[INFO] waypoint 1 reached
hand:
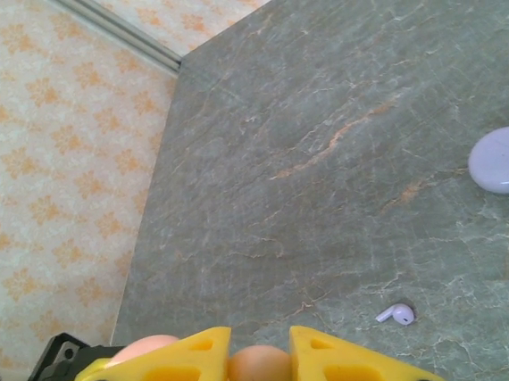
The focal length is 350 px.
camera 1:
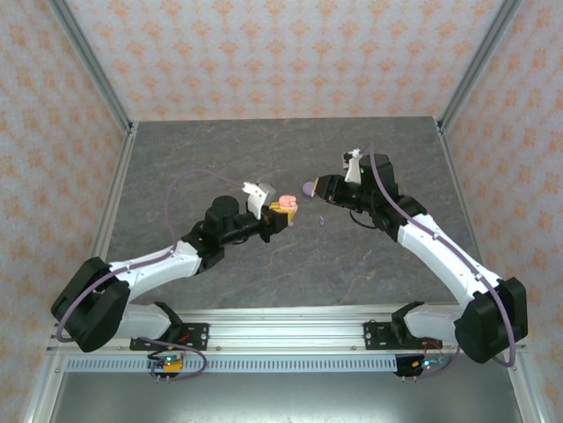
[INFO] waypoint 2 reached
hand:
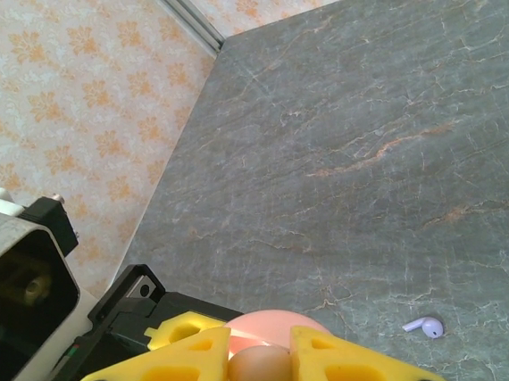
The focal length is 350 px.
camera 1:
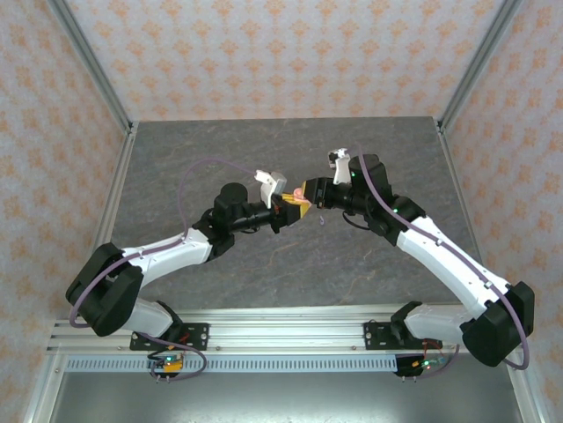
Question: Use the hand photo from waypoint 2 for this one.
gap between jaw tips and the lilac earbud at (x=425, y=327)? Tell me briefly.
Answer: The lilac earbud at (x=425, y=327) lies roughly 0.251 m from the fingertips.

